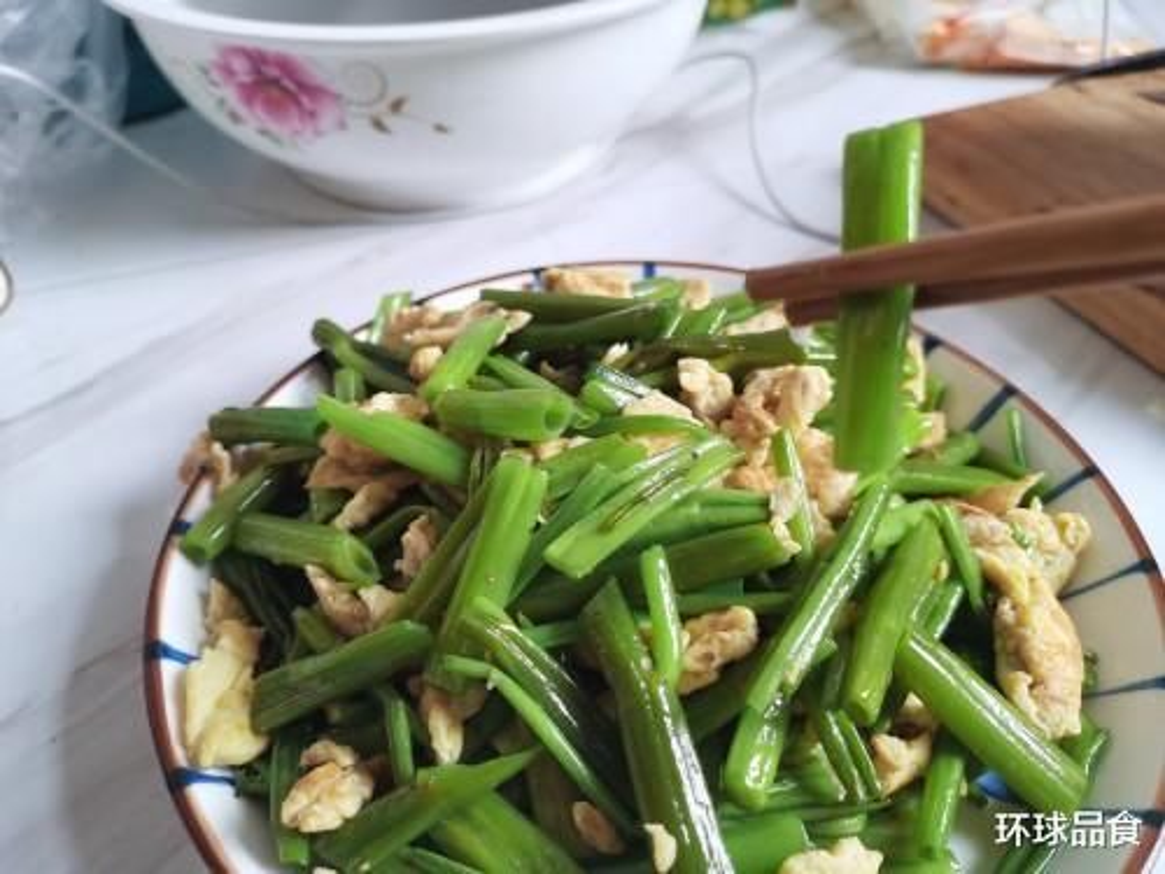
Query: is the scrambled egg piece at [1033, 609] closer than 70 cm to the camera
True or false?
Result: True.
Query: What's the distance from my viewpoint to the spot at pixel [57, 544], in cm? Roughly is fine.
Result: About 48 cm.
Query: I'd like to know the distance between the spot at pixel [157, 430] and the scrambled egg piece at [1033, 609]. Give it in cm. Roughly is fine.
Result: About 26 cm.
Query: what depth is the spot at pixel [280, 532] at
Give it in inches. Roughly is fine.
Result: About 16 in.
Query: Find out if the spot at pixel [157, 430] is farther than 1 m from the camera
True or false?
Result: False.
